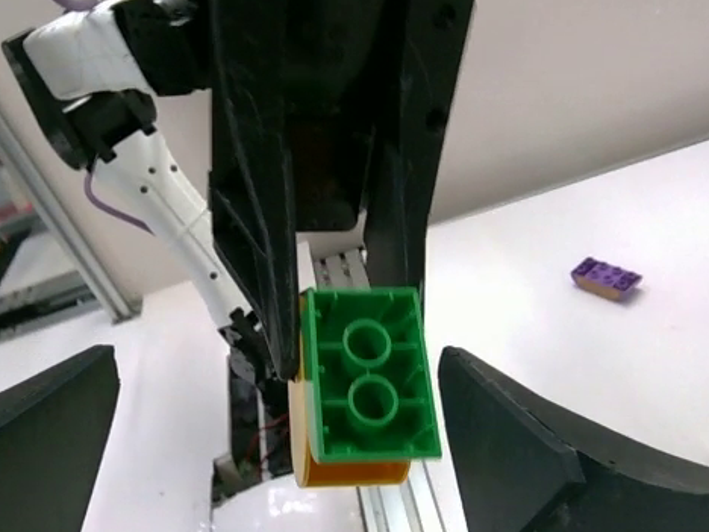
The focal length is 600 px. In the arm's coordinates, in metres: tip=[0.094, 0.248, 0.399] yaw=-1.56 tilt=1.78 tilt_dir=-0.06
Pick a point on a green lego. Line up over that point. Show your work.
Green lego: at (365, 355)
Where the gripper would land: (296, 399)
Offset right in the picture ≈ 0.019 m
Offset up in the picture ≈ 0.012 m
Picture right, in the arm's axes = (cos(yaw), sin(yaw)) = (cos(-1.56), sin(-1.56)) = (0.011, -1.000)
Picture up, in the arm's axes = (-sin(yaw), cos(yaw)) = (1.000, 0.011)
Move = offset right · picture right + offset up · picture up = 0.019 · (0.011, -1.000) + 0.012 · (1.000, 0.011) = (0.012, -0.019) m
Goal = tip + move = (0.094, 0.248) + (0.012, -0.019) = (0.106, 0.229) m
Length of the move = √(0.012² + (-0.019)²) = 0.022 m
Lined up to begin with (within 0.02 m)? 0.022 ≥ 0.02, so no
